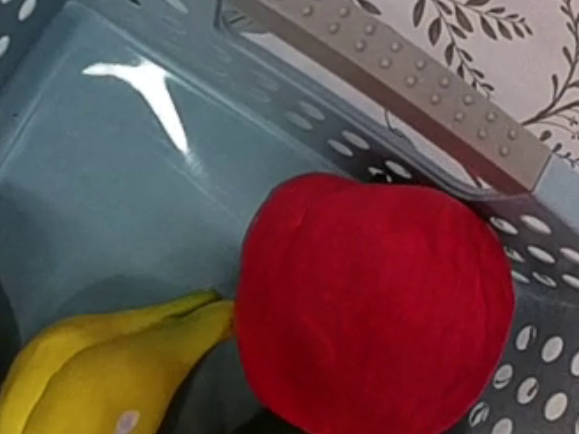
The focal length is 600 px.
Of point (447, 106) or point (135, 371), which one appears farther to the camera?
point (135, 371)

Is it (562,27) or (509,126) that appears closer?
(509,126)

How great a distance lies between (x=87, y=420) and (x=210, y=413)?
2.75 inches

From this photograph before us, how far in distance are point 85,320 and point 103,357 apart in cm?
3.1

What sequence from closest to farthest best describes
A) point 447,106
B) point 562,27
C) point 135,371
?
1. point 447,106
2. point 135,371
3. point 562,27

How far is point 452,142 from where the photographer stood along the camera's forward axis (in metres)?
0.125

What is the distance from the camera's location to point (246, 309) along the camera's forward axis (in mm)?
148

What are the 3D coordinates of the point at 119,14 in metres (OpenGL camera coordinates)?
(-0.052, 0.063, -0.174)

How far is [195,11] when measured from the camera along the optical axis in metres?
0.138

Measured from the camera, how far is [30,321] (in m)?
0.185

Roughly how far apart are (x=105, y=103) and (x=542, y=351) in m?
0.163

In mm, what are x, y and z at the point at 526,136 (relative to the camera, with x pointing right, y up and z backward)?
(52, 17, -123)

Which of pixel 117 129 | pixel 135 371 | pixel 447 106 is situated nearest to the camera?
pixel 447 106

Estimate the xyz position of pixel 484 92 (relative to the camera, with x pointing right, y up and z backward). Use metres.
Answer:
(0.072, 0.044, -0.210)

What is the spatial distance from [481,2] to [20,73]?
0.551 feet

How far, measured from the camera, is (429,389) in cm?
13.5

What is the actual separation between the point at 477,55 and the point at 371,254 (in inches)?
4.52

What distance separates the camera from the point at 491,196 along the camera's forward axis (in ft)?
0.464

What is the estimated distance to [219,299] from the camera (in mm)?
183

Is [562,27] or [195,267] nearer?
[195,267]

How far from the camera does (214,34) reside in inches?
5.73

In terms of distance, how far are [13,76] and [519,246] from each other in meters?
0.166

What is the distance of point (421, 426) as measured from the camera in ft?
0.454
